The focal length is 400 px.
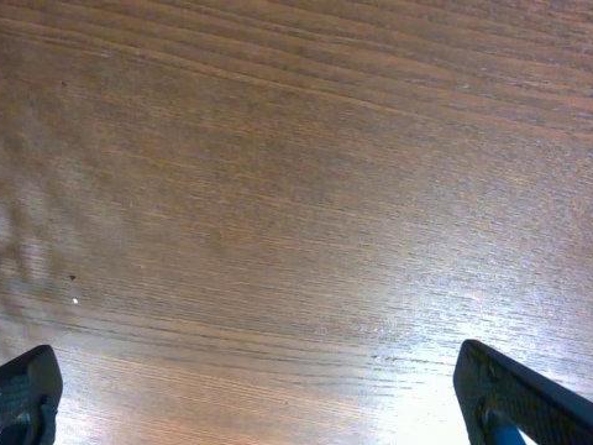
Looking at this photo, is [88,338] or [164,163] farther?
[88,338]

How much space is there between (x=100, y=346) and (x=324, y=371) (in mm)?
139

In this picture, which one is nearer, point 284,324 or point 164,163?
point 164,163

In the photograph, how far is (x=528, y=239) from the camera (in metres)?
0.216

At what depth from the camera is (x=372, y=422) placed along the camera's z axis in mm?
262

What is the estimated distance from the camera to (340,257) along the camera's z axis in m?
0.218

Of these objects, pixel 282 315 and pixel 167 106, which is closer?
pixel 167 106

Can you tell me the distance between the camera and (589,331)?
23.8 centimetres

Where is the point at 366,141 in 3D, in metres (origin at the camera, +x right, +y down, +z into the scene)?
(0.033, -0.039, 0.195)

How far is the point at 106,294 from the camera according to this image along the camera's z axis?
8.82 inches

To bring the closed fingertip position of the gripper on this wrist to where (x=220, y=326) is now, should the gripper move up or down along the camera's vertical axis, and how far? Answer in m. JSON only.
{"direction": "down", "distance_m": 0.028}

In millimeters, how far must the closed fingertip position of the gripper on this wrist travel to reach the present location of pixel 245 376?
166

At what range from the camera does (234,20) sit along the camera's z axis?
0.174 m

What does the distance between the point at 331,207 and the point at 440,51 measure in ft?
0.279

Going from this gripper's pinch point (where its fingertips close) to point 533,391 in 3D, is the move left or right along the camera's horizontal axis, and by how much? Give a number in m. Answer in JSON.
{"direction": "right", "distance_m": 0.051}

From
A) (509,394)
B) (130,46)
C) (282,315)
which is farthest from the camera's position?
(282,315)

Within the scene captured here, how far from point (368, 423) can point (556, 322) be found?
0.413 feet

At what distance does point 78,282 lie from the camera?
0.221 meters

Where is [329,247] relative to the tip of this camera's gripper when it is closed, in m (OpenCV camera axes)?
(0.026, -0.021, 0.121)

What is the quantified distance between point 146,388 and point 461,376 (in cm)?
21.6

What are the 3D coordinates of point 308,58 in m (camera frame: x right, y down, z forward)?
(0.005, -0.073, 0.181)

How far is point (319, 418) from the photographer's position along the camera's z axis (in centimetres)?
26.0

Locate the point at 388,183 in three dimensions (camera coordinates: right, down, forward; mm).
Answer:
(45, -19, 203)

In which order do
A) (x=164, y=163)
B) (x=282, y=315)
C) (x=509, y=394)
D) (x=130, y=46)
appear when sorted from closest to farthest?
(x=509, y=394), (x=130, y=46), (x=164, y=163), (x=282, y=315)

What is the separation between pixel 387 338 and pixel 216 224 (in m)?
0.119

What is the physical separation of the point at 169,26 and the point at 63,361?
210mm

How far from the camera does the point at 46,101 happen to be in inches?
7.24
